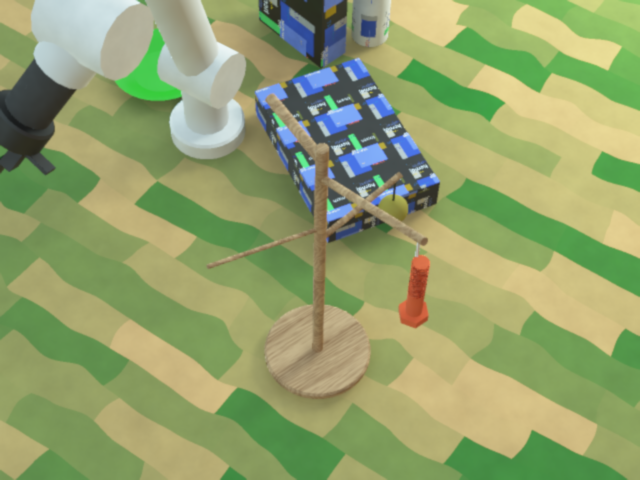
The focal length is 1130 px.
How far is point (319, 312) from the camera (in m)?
1.550
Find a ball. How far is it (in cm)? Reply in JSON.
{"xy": [394, 206], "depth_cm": 146.9}
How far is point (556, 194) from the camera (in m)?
1.833
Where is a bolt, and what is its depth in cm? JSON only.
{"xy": [415, 303], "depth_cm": 125.5}
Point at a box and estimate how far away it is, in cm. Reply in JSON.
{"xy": [353, 140], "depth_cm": 181.8}
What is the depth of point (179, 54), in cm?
167.7
